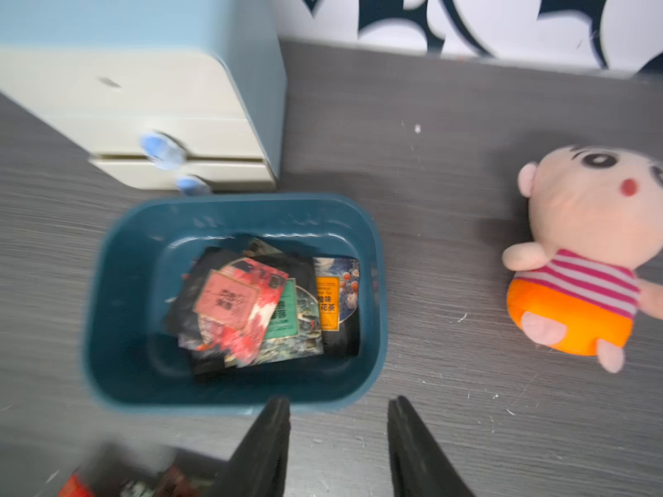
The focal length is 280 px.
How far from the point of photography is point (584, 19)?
0.323m

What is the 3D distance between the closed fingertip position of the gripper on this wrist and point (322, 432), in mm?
197

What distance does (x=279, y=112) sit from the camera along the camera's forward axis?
314 millimetres

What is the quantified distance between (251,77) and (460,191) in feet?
0.768

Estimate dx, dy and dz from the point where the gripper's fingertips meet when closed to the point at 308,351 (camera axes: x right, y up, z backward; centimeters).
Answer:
(-2.5, -3.5, -15.5)

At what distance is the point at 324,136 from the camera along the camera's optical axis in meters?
0.337

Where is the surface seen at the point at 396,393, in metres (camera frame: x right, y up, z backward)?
(0.063, -0.129, -0.262)

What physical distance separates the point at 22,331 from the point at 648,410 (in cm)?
61.9

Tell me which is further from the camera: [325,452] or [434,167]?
[434,167]

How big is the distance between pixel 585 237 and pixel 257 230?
0.992 ft

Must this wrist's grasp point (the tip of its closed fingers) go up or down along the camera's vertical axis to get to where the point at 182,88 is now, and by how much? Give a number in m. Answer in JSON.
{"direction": "up", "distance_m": 0.153}

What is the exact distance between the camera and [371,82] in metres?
0.356

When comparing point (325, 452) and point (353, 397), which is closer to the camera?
point (353, 397)

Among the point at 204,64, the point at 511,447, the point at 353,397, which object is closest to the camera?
the point at 204,64

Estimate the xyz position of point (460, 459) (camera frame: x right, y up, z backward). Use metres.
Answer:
(0.118, -0.179, -0.245)

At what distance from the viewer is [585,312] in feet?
0.701

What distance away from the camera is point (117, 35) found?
17.2cm

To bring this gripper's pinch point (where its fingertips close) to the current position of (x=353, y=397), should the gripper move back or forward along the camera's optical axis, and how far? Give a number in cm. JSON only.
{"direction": "forward", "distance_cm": 11.1}

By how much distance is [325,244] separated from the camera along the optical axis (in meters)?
0.296

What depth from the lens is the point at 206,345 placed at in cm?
25.0

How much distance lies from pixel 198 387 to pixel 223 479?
229mm

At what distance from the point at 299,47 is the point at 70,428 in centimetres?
47.0

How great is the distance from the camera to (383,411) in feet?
0.851

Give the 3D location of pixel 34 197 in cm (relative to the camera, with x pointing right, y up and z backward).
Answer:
(-34.0, 5.5, -33.9)

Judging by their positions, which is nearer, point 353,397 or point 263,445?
point 263,445

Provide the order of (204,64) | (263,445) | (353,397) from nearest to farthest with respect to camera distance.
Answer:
(263,445)
(204,64)
(353,397)

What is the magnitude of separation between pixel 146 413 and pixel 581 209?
0.384 meters
